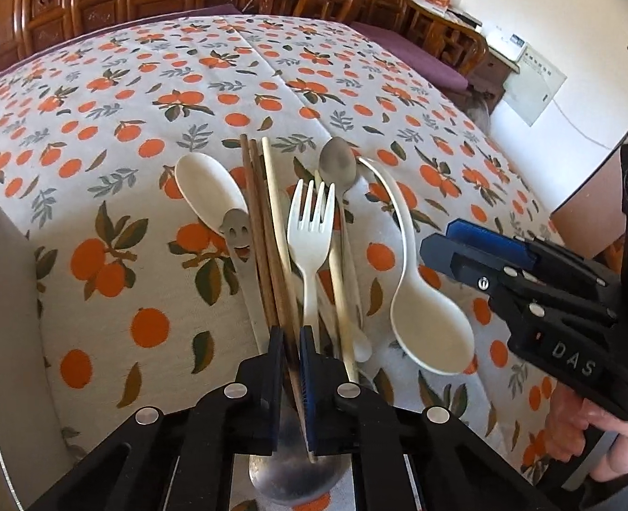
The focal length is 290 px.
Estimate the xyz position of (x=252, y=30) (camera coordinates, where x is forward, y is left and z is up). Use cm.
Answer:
(36.7, 9.4, 38.1)

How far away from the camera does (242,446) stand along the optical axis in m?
0.061

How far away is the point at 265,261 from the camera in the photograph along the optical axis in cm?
14.9

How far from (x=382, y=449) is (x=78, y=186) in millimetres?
227

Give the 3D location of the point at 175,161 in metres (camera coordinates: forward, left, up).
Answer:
(0.180, 0.097, 0.068)

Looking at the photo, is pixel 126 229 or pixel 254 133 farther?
pixel 254 133

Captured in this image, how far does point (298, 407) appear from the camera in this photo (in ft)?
0.377

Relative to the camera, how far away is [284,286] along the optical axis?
5.62 inches

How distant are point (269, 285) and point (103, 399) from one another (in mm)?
105

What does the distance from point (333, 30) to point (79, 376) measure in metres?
0.659

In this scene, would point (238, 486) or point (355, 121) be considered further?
point (355, 121)

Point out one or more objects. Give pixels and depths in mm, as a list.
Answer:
- pale chopstick [277, 207]: 165 mm
- large white ladle spoon [425, 319]: 155 mm
- white fork [309, 229]: 156 mm
- metal spoon bowl [292, 478]: 101 mm
- small white spoon [208, 184]: 160 mm

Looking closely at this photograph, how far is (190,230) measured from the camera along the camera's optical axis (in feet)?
0.516

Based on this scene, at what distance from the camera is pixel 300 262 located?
0.152 metres

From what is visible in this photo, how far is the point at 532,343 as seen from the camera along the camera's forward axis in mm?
81

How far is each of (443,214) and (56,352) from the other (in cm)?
29.0

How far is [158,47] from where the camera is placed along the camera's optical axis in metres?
0.279

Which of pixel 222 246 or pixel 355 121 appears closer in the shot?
pixel 222 246
